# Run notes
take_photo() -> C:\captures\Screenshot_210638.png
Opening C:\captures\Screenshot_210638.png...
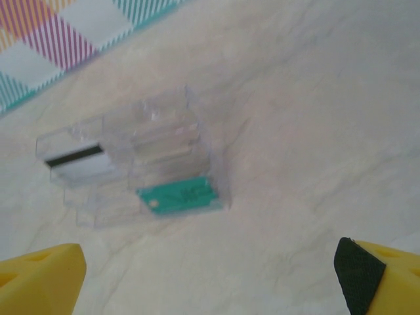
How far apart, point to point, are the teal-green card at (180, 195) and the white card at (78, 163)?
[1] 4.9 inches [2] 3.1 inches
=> 1
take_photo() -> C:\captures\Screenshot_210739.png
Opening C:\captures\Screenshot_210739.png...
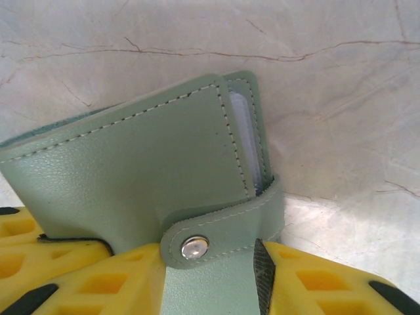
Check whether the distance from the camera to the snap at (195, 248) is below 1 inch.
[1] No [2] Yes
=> 1
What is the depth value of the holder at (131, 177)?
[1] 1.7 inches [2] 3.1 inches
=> 2
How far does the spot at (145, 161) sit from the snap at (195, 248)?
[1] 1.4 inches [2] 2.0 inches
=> 1
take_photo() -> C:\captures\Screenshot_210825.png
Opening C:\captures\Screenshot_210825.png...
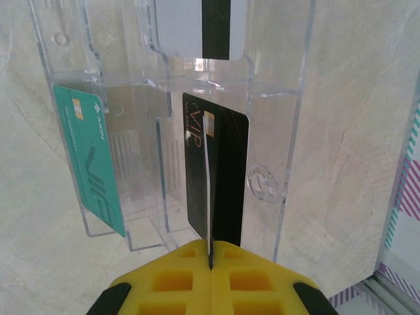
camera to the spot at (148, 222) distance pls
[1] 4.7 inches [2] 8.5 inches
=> 2
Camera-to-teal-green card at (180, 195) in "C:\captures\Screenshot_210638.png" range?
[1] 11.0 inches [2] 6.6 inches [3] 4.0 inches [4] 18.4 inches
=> 1
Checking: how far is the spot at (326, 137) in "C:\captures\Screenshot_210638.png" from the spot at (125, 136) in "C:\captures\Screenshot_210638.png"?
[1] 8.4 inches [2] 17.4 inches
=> 1
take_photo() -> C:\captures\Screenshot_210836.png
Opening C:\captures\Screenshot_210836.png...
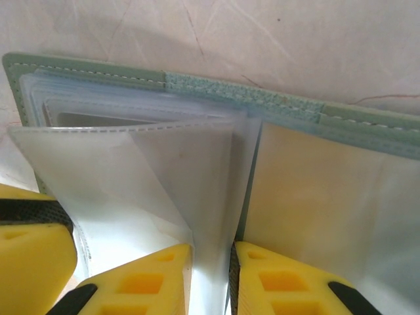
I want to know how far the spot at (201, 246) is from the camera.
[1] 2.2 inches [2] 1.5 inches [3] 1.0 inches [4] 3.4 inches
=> 4
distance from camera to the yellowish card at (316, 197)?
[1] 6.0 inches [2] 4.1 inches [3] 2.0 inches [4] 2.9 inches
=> 4
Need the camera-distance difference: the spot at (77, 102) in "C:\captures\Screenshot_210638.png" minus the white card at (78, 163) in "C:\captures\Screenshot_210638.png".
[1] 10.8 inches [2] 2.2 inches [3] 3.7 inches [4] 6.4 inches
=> 4
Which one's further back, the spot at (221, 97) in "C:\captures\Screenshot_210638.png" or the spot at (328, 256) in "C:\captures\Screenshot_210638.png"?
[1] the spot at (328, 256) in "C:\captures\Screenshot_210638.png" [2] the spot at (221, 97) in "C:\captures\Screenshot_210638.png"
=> 2
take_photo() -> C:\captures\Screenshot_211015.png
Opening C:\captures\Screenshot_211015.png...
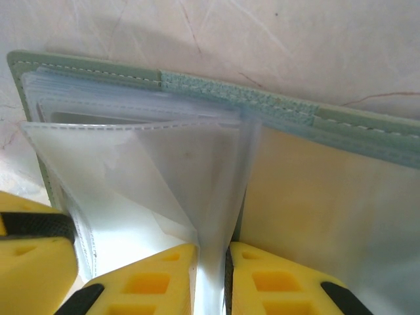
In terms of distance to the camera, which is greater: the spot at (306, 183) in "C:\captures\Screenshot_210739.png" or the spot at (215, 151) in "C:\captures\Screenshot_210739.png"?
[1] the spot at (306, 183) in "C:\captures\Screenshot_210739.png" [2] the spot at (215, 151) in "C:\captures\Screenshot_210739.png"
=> 1
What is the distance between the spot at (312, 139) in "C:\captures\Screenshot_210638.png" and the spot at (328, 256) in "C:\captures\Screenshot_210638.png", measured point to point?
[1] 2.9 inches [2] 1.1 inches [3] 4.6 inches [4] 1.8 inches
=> 3
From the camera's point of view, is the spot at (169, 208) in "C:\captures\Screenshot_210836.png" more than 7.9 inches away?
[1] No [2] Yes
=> 1
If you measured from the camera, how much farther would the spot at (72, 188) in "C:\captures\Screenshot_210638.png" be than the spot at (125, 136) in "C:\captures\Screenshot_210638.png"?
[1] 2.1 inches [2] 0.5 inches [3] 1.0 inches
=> 1
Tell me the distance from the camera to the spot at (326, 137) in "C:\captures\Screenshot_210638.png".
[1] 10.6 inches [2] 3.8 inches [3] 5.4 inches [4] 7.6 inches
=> 1
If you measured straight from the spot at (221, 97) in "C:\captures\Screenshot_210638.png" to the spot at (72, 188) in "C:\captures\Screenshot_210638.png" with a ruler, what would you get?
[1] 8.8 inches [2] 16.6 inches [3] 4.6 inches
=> 1
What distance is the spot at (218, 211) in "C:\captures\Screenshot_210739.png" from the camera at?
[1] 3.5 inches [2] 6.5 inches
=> 1
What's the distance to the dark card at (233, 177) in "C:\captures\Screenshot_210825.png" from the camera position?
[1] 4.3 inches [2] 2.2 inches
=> 1
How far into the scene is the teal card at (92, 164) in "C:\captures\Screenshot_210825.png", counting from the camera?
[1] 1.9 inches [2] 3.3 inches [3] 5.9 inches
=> 3
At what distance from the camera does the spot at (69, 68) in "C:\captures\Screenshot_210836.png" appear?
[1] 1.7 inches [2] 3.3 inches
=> 2
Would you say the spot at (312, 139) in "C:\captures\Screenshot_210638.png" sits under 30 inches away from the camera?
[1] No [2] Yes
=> 2
